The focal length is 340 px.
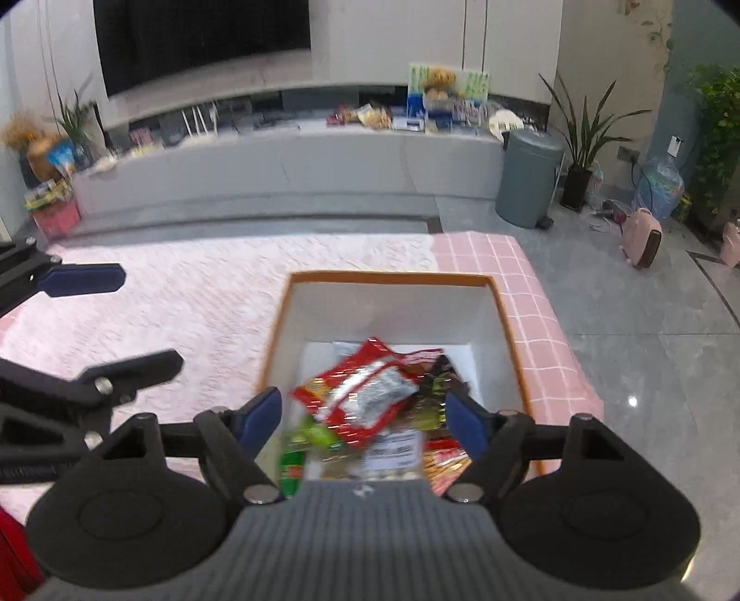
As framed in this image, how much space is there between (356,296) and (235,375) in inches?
6.74

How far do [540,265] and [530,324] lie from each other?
0.867 metres

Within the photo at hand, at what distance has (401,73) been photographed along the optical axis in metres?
1.310

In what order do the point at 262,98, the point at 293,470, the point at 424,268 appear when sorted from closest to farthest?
the point at 293,470 → the point at 424,268 → the point at 262,98

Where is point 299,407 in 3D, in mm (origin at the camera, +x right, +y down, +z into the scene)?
(-63, 90, 325)

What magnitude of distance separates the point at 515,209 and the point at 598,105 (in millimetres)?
793

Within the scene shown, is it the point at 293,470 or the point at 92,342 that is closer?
the point at 293,470

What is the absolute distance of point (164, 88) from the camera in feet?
4.282

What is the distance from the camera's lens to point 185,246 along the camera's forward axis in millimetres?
582

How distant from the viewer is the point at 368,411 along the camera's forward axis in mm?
297

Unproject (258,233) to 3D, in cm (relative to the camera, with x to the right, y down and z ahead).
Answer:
(-44.3, -34.0, 137.2)

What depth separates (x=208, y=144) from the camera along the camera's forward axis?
4.429 feet

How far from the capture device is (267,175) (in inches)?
57.93

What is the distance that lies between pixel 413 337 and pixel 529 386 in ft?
0.494

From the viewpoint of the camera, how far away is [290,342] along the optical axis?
13.29 inches

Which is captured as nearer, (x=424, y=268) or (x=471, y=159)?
(x=424, y=268)

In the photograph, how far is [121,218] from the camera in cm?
154.9

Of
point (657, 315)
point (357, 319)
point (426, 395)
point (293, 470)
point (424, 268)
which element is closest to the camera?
point (293, 470)

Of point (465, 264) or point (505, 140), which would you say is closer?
point (465, 264)

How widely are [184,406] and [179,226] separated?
1.396 metres

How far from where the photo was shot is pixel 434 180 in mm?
1443

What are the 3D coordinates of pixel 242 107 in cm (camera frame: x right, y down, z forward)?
(-61.4, -103.3, 143.0)

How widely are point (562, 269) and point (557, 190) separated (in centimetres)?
63.9
